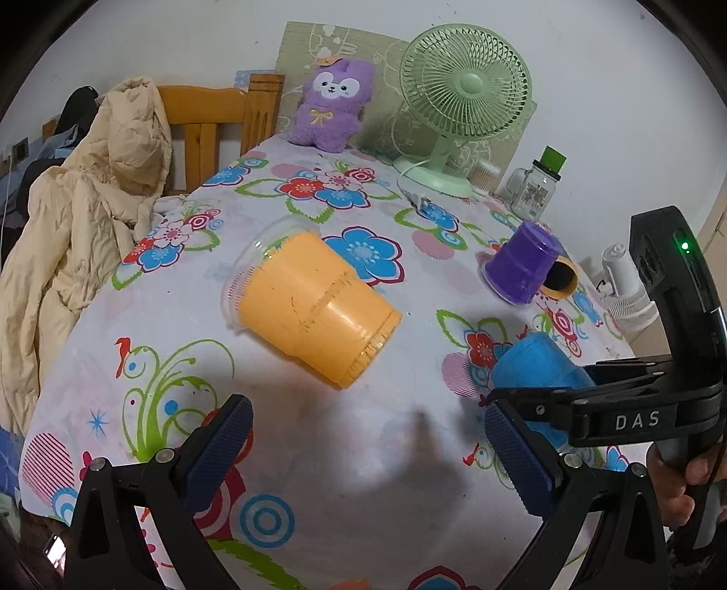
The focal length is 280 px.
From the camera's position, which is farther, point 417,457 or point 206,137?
point 206,137

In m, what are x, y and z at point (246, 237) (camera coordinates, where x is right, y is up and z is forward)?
(-0.111, 0.073, 0.235)

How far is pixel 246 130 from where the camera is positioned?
18.60 inches

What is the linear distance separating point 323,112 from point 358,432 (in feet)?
1.735

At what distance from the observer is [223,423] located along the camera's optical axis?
0.277 feet

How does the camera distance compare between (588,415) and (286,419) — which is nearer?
(588,415)

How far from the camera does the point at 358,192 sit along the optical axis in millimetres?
363

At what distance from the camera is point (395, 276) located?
0.829 ft

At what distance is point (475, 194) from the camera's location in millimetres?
544

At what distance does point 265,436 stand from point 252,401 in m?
0.022

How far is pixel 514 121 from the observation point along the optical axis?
13.27 inches

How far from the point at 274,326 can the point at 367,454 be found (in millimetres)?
85

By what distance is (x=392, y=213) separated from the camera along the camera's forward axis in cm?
34.2

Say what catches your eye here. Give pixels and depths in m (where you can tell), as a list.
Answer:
- purple plush toy (332, 109): 0.415 m
- glass jar (536, 186)
- green fan (459, 105): 0.321 m
- orange cup (309, 304): 0.128 m
- flowered tablecloth (364, 477): 0.131 m
- beige jacket (77, 227)

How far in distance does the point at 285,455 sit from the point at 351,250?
19.1 cm

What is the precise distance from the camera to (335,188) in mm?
355

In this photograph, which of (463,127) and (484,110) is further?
(463,127)

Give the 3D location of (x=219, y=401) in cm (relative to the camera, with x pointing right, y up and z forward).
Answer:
(-8.2, -4.7, 13.5)
